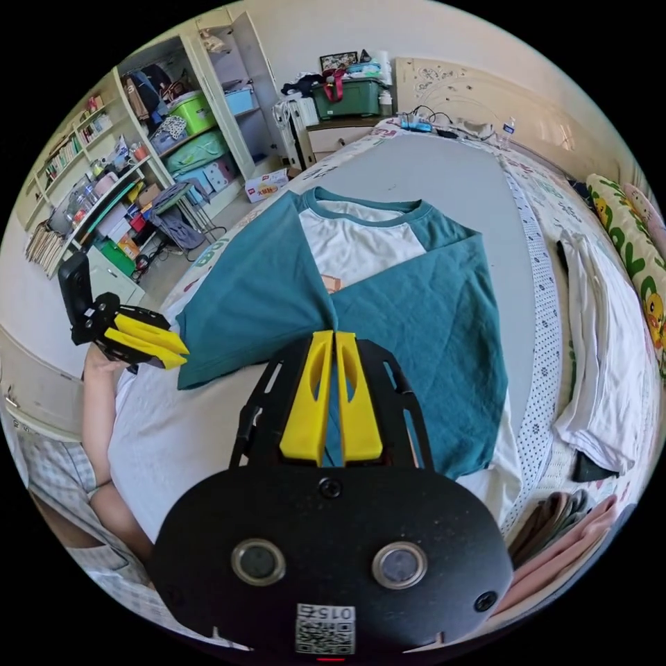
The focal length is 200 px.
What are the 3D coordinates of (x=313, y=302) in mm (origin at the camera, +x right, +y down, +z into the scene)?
(-26, -54, 279)

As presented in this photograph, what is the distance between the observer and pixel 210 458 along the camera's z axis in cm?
19.1

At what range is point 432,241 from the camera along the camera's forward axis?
298 millimetres

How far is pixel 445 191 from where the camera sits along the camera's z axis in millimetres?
385

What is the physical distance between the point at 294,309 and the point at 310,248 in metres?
0.15

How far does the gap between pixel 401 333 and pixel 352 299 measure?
8.3 centimetres

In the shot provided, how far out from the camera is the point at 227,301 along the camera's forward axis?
321 mm

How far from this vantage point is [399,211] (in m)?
0.36

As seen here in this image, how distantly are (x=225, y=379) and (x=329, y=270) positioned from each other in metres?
0.23

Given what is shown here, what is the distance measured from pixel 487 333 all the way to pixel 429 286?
0.10m

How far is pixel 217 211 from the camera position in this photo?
1950 mm

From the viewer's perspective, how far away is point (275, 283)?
0.31 m

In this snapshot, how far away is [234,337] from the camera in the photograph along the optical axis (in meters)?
0.28

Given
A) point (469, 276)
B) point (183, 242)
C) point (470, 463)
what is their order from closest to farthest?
point (470, 463) → point (469, 276) → point (183, 242)

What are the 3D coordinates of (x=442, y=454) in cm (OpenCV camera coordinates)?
(11.5, 12.0, 16.7)

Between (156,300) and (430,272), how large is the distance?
2.38m

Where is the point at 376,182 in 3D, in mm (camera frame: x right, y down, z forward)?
(126, -449, 449)

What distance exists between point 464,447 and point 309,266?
0.33 meters

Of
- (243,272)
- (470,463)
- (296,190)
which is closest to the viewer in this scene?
(470,463)

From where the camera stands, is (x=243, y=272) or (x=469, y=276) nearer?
(x=469, y=276)

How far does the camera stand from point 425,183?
41.4 centimetres

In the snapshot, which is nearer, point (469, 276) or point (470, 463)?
point (470, 463)

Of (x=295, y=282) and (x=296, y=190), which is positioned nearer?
(x=295, y=282)
